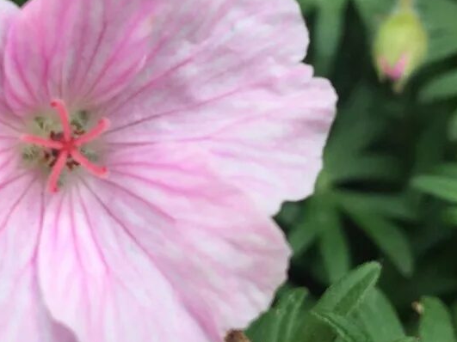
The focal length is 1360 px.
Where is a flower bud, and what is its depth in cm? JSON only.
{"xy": [401, 40], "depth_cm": 12.8}
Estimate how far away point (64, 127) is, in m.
0.100
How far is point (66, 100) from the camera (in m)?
0.102
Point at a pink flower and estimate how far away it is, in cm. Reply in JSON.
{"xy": [74, 155], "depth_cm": 10.0}
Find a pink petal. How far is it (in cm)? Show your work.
Pixel: (156, 264)
Edges: (52, 312), (263, 216)
Size in pixels = sqrt((263 - 52)^2 + (312 - 216)^2) = 232 px
Physical size: about 1.6 cm
Distance from the camera = focal length * physical size / size in pixels = 1360 * 1.6 / 232 = 9.4 cm
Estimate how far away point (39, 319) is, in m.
0.092
